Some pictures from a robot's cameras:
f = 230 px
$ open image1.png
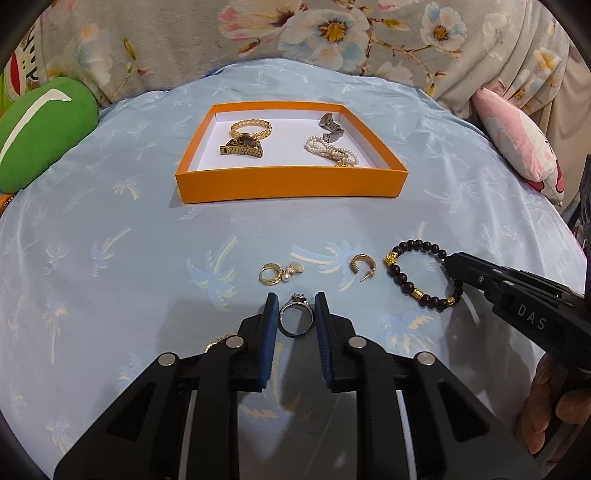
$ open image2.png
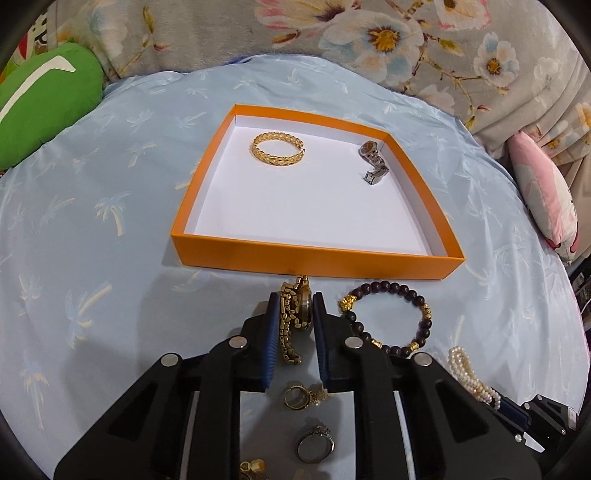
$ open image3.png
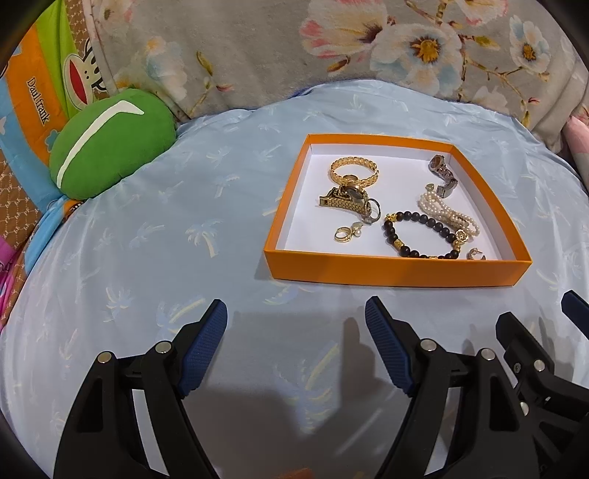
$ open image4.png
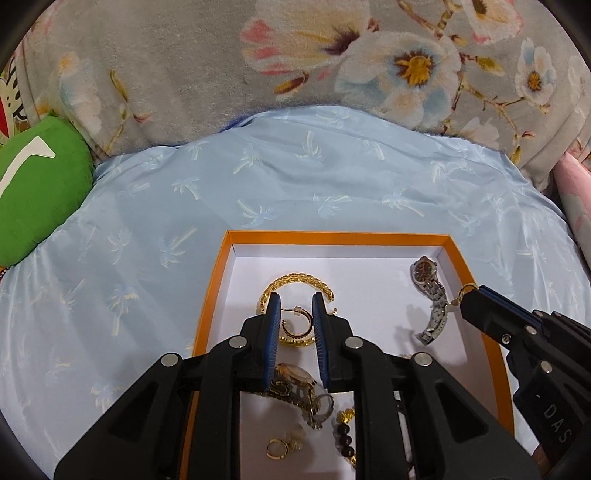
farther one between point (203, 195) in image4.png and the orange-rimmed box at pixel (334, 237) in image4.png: Point (203, 195) in image4.png
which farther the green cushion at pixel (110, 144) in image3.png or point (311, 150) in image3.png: The green cushion at pixel (110, 144) in image3.png
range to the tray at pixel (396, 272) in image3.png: 130 mm
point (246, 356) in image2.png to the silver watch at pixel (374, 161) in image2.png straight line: 250 mm
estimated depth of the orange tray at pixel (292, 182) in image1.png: 182 mm
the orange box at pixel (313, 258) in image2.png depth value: 128 mm
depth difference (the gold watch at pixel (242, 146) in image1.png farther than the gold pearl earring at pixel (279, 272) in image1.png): 91 mm
